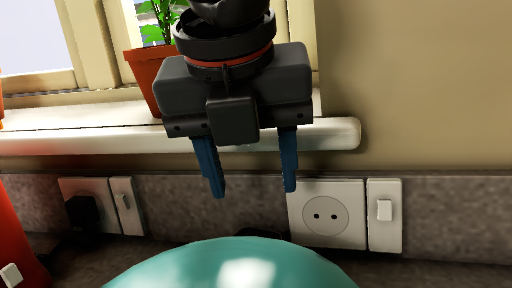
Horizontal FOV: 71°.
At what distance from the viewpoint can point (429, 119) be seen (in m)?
0.351

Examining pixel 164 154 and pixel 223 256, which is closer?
pixel 223 256

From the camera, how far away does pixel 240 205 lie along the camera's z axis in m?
0.428

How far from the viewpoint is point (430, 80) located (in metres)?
0.339

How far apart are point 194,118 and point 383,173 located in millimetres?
213

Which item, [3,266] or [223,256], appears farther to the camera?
[3,266]

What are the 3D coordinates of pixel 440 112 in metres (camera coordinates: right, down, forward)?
(0.178, -0.030, 0.346)

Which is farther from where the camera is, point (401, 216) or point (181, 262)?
point (401, 216)

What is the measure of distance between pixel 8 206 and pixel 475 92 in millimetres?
487

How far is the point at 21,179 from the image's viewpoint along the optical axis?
1.718 feet

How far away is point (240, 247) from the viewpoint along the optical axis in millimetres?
270

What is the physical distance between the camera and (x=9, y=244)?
374 millimetres

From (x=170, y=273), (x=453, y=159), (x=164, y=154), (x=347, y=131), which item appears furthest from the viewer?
(x=164, y=154)

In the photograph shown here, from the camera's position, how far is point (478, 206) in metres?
0.348

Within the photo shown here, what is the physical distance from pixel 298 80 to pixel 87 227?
372 mm

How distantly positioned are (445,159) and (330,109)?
125 mm

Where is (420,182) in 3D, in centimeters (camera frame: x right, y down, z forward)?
(16.4, 3.8, 35.6)

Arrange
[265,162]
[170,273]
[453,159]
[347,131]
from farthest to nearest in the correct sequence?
[265,162] → [453,159] → [347,131] → [170,273]

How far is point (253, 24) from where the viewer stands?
0.730 feet

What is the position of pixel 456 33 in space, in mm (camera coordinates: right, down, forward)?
(179, -99, 319)

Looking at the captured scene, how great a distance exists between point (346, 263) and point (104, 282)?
0.280 metres

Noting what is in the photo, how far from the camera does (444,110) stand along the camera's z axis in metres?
0.344

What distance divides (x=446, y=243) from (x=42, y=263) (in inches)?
18.70
